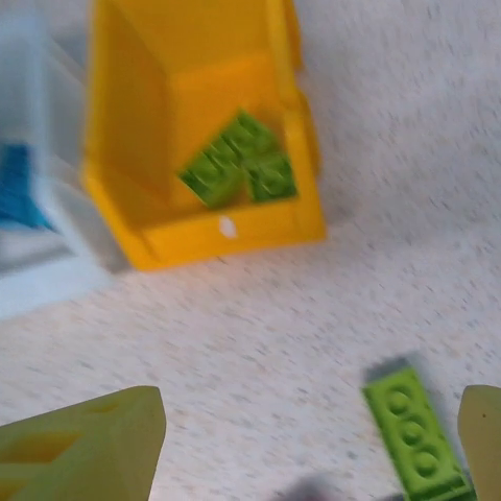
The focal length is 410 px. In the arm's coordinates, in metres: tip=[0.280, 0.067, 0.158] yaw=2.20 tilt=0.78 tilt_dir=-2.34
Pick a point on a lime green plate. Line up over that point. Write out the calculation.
Lime green plate: at (420, 437)
Going straight down, the gripper lands at: (354, 391)
Offset right in the picture ≈ 0.034 m
Offset up in the picture ≈ -0.023 m
Picture right, in the arm's axes = (cos(yaw), sin(yaw)) = (cos(2.20), sin(2.20)) = (-0.589, 0.808)
Picture up, in the arm's axes = (-sin(yaw), cos(yaw)) = (-0.808, -0.589)
Move = offset right * picture right + offset up * picture up = 0.034 * (-0.589, 0.808) + (-0.023) * (-0.808, -0.589) = (-0.001, 0.041) m
Target = tip + move = (0.280, 0.067) + (-0.001, 0.041) = (0.279, 0.108) m
Length of the move = sqrt((-0.001)^2 + 0.041^2) = 0.041 m
Lined up before moving (within 0.02 m)? 0.041 >= 0.02, so no
